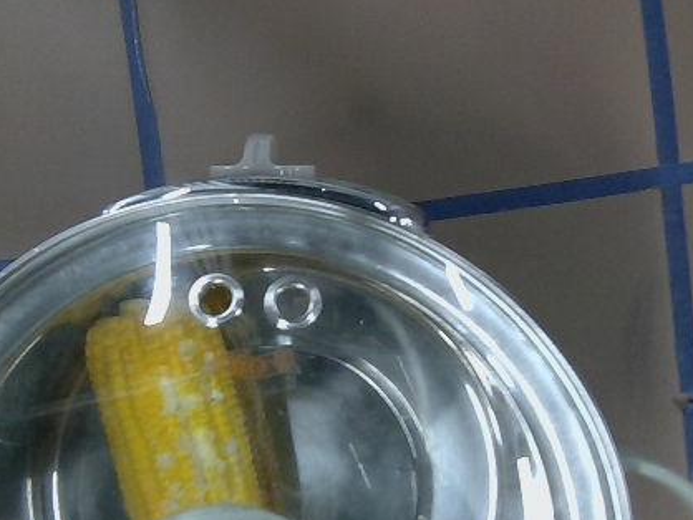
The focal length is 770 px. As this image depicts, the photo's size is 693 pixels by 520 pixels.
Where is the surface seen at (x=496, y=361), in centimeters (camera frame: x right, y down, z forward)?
(4.9, 3.3, 24.8)

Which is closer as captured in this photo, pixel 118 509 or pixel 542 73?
pixel 118 509

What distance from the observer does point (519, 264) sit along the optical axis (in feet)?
1.200

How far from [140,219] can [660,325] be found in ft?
0.820

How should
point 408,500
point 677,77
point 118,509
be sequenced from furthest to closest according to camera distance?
point 677,77 → point 408,500 → point 118,509

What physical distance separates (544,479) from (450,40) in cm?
20.9

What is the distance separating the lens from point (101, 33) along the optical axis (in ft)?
1.220

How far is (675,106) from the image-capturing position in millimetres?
363

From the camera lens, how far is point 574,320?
0.365m

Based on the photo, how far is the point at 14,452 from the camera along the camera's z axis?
0.276 metres

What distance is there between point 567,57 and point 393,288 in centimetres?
17.7

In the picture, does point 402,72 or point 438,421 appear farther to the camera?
point 402,72

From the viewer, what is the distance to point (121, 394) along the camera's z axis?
279 mm

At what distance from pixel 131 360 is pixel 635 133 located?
0.248 m

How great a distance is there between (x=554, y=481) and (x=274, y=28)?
0.787 ft

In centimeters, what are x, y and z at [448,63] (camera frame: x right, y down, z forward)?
(4.8, -9.2, 36.7)

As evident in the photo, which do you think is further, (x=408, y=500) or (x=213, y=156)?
(x=213, y=156)

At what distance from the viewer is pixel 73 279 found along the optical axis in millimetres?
244

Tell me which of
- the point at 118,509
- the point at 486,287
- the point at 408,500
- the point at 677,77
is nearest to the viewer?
the point at 486,287

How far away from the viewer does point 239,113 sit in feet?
1.214

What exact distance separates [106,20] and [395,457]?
24.4cm

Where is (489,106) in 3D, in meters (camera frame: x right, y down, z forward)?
(0.067, -0.072, 0.366)

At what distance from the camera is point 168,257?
0.252 meters
